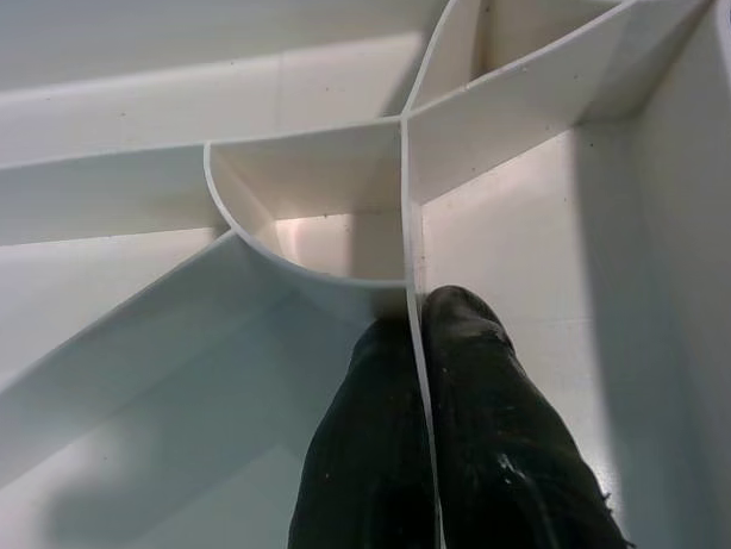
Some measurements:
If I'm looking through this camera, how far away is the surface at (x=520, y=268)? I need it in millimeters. Its depth is about 108mm.
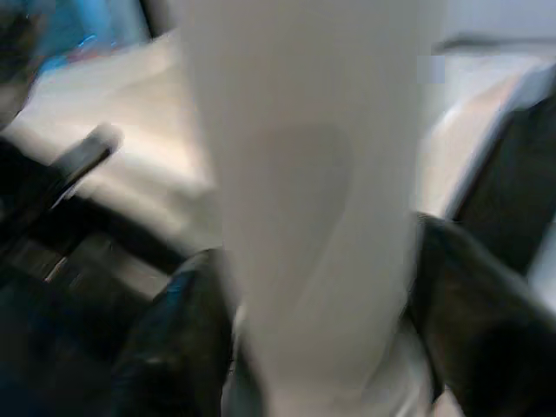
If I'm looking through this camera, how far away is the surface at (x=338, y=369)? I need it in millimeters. Its depth is about 68mm.
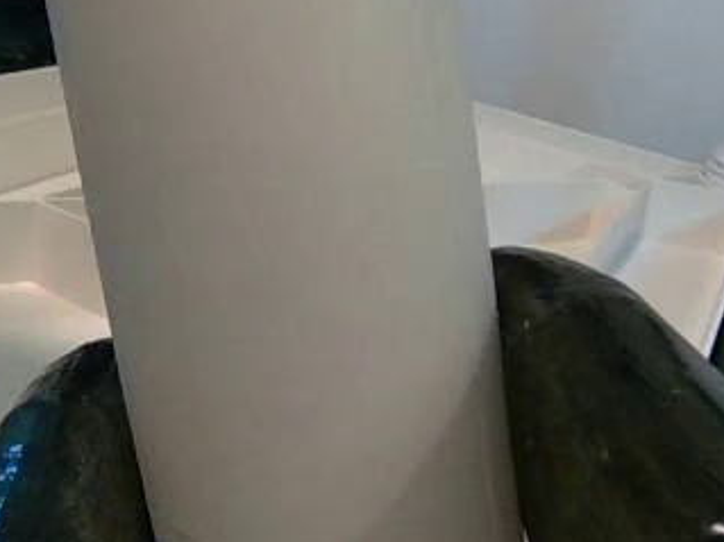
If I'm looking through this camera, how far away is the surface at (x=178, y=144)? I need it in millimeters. Its depth is about 70mm.
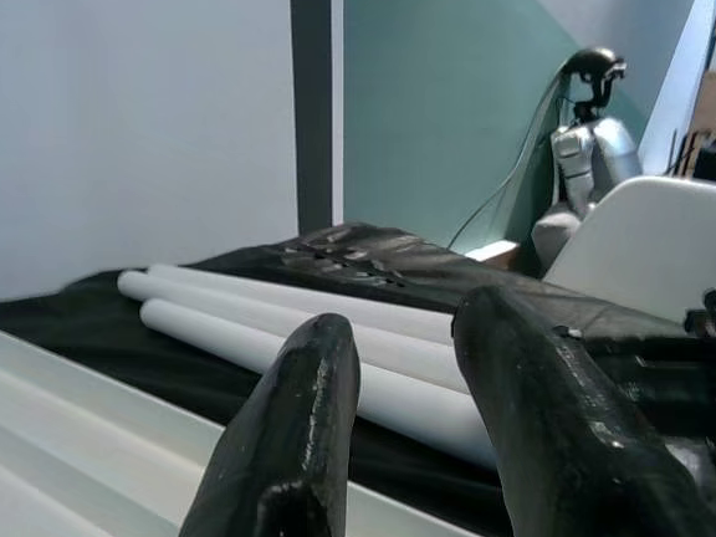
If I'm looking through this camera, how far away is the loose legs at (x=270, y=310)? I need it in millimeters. Its depth is about 394mm.
